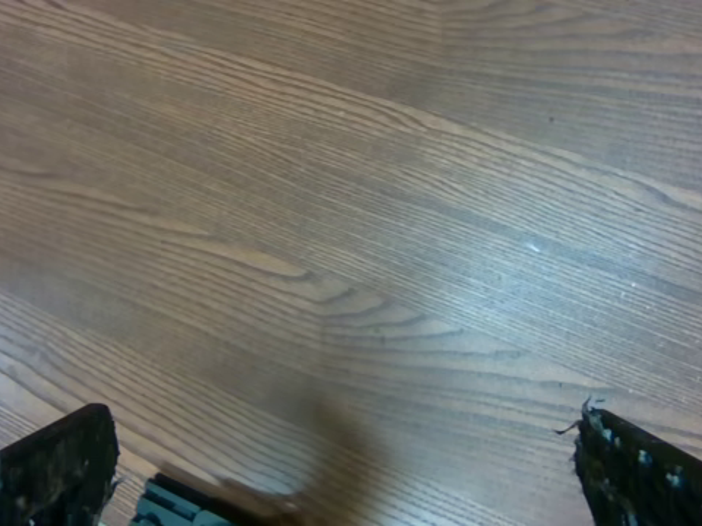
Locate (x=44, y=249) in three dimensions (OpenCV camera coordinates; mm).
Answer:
(-286, -13, 440)

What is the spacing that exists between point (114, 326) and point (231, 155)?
185 millimetres

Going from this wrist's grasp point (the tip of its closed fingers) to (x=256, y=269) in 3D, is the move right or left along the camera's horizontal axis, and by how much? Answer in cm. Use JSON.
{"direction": "left", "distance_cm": 8.0}

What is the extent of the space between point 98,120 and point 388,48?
0.280 metres

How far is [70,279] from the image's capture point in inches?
17.03

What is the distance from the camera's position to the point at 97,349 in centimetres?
42.0

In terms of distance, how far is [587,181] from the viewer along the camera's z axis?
0.378m

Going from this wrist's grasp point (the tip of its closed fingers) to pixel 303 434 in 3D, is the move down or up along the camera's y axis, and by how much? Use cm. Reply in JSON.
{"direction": "down", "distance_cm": 10.6}

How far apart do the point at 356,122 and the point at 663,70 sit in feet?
0.826

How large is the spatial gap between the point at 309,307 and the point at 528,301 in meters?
0.176

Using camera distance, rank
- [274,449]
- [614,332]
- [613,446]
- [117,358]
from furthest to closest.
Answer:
[117,358] → [274,449] → [614,332] → [613,446]

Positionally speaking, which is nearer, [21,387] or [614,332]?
[614,332]

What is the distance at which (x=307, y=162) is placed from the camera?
414mm

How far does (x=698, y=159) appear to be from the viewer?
0.368m

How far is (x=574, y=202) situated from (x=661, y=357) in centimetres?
13.4

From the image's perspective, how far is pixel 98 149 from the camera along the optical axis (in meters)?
0.445

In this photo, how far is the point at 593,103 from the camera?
15.16 inches

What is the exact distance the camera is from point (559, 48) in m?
0.394

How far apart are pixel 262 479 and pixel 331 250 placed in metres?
0.197

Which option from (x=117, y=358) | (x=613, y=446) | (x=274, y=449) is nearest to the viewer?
(x=613, y=446)

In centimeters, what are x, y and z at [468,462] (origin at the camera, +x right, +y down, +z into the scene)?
(9.1, 15.4, 36.6)

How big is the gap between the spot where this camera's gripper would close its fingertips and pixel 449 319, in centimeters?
29.7

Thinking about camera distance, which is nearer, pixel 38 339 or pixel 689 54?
pixel 689 54

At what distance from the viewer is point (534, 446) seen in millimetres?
361

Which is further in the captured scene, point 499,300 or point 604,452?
point 499,300

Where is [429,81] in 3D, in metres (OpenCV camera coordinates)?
(0.067, -0.156, 0.407)

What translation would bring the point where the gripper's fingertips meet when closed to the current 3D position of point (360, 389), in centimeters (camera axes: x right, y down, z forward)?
(0.9, 6.8, 28.9)
